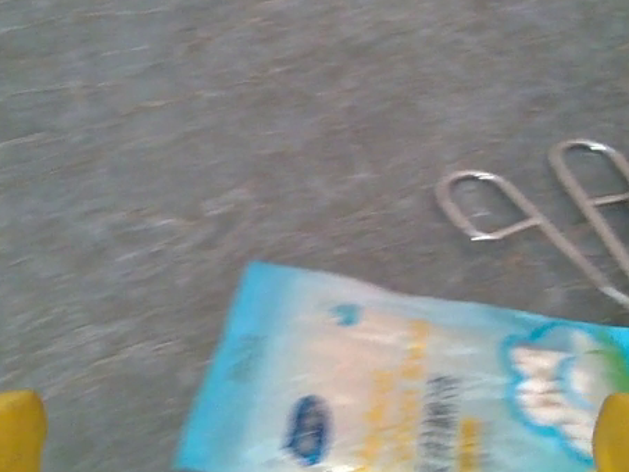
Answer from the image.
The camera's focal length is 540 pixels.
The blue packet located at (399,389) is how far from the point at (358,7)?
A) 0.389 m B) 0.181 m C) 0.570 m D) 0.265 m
D
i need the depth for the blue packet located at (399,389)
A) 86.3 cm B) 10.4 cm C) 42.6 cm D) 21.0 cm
D
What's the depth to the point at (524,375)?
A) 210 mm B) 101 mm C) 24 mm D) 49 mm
A
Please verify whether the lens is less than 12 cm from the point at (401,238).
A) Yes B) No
B
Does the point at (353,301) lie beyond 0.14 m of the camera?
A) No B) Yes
B
